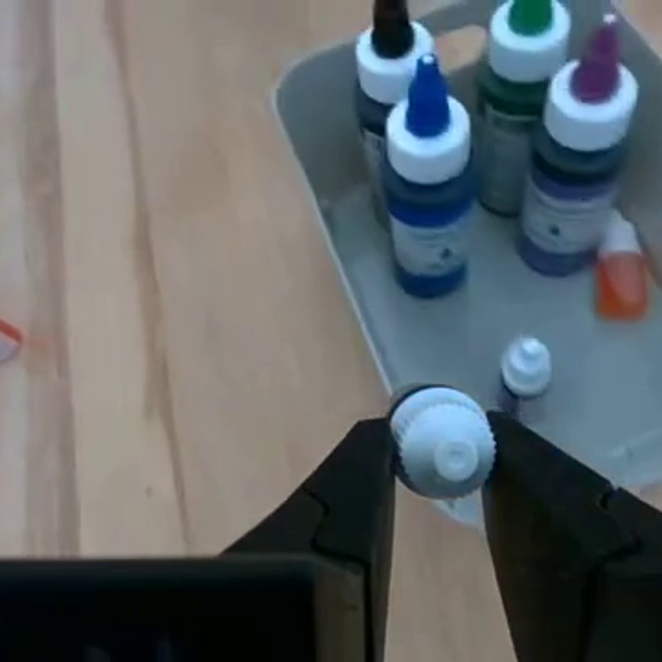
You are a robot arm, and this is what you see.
The wider of the white cap at <442, 433> and the small food coloring bottle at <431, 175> in real life is the small food coloring bottle.
In terms of distance from the viewer, the small food coloring bottle is, compared with the white cap at <442, 433>, farther.
Along the image's vertical axis, the small food coloring bottle is displaced from the white cap at <442, 433> in this direction: up.
For horizontal centring in the image, the small food coloring bottle has to move to the left.
